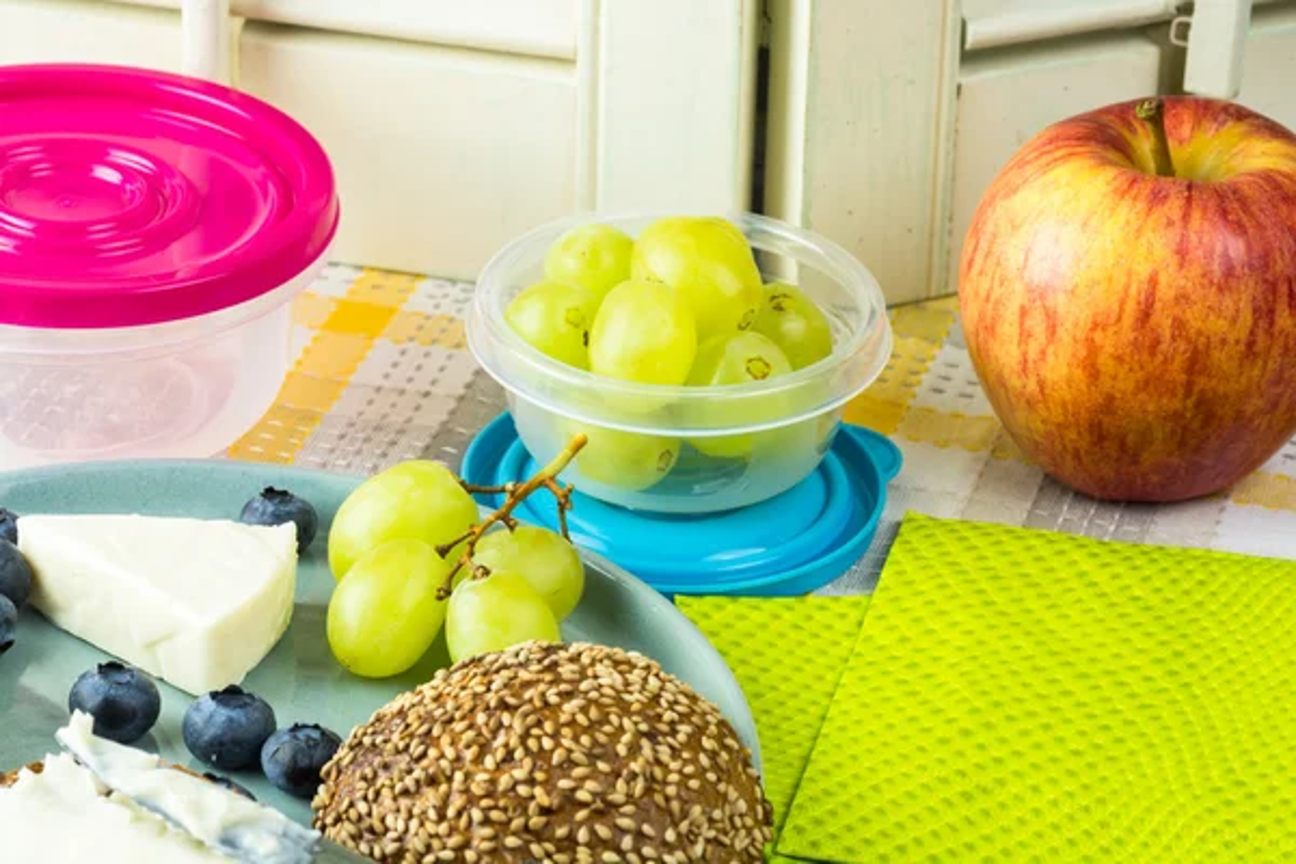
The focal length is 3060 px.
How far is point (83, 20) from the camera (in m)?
0.683
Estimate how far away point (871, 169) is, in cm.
66.4
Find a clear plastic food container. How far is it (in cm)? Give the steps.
Pixel: (687, 417)
Opposite edges: (510, 396), (882, 366)
Size in the image = sqrt((882 - 510)**2 + (396 - 366)**2) = 373 px
Real size ~ 7.1 cm
Depth = focal length * real size / size in the image = 3060 * 7.1 / 373 = 58.2 cm
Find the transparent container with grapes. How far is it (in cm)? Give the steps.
Pixel: (681, 353)
Opposite edges: (469, 340), (884, 361)
Size in the image = sqrt((884 - 469)**2 + (361 - 340)**2) = 416 px
Real size ~ 7.9 cm
Depth = focal length * real size / size in the image = 3060 * 7.9 / 416 = 58.1 cm
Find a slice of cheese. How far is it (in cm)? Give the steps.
Pixel: (165, 590)
Opposite edges: (29, 562), (290, 614)
Size in the image = sqrt((290 - 29)**2 + (614 - 562)**2) = 266 px
Real size ~ 4.6 cm
Depth = focal length * real size / size in the image = 3060 * 4.6 / 266 = 52.9 cm
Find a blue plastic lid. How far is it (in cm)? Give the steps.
Pixel: (716, 541)
Opposite edges: (478, 497), (875, 528)
Size in the image = sqrt((875 - 478)**2 + (528 - 497)**2) = 398 px
Real size ~ 7.8 cm
Depth = focal length * real size / size in the image = 3060 * 7.8 / 398 = 60.0 cm
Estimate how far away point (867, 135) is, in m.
0.659
